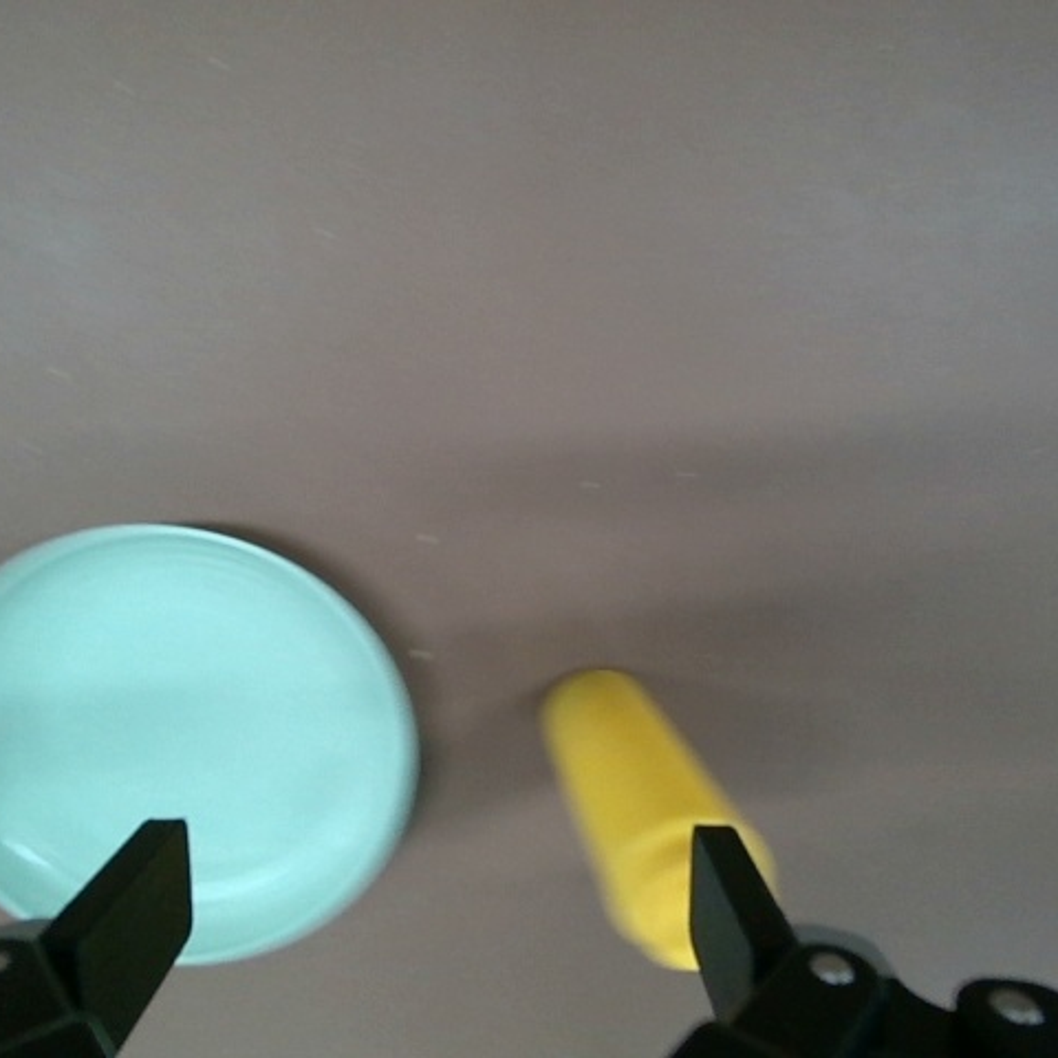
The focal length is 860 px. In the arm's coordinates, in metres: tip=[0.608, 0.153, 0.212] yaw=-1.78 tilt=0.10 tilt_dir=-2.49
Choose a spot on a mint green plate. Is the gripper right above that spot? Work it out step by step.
Mint green plate: pixel (135, 673)
Spot straight below the gripper: (437, 579)
Offset right in the picture ≈ -0.132 m
Offset up in the picture ≈ -0.035 m
Picture right, in the arm's axes = (cos(yaw), sin(yaw)) = (cos(-1.78), sin(-1.78)) = (-0.208, -0.978)
Picture up, in the arm's axes = (-sin(yaw), cos(yaw)) = (0.978, -0.208)
Move = offset right * picture right + offset up * picture up = -0.132 * (-0.208, -0.978) + (-0.035) * (0.978, -0.208) = (-0.007, 0.136) m
Target = tip + move = (0.608, 0.153) + (-0.007, 0.136) = (0.601, 0.289) m
Distance to move = sqrt((-0.007)^2 + 0.136^2) = 0.136 m
Lined up (within 0.02 m)? 0.136 >= 0.02, so no
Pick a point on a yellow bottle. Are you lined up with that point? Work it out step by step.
Yellow bottle: pixel (635, 783)
Spot straight below the gripper: (437, 579)
Offset right in the picture ≈ 0.065 m
Offset up in the picture ≈ -0.050 m
Picture right, in the arm's axes = (cos(yaw), sin(yaw)) = (cos(-1.78), sin(-1.78)) = (-0.208, -0.978)
Picture up, in the arm's axes = (-sin(yaw), cos(yaw)) = (0.978, -0.208)
Move = offset right * picture right + offset up * picture up = 0.065 * (-0.208, -0.978) + (-0.050) * (0.978, -0.208) = (-0.062, -0.053) m
Target = tip + move = (0.608, 0.153) + (-0.062, -0.053) = (0.546, 0.100) m
Distance to move = sqrt((-0.062)^2 + (-0.053)^2) = 0.082 m
Lined up (within 0.02 m)? 0.082 >= 0.02, so no
